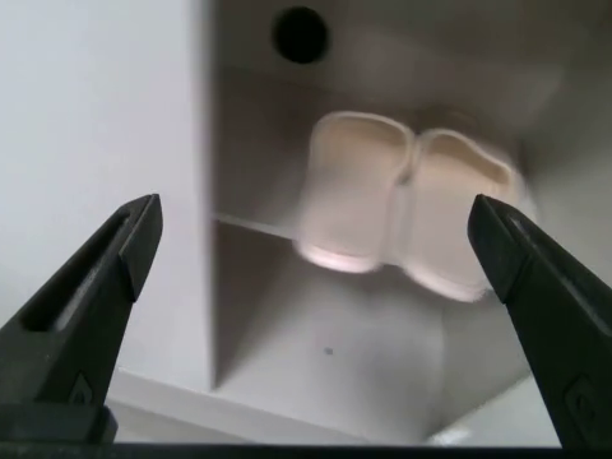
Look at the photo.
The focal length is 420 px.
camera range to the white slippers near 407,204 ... 34.9 cm
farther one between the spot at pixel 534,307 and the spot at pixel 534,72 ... the spot at pixel 534,72
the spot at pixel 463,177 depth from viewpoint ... 36.1 cm
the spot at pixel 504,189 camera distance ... 35.8 cm
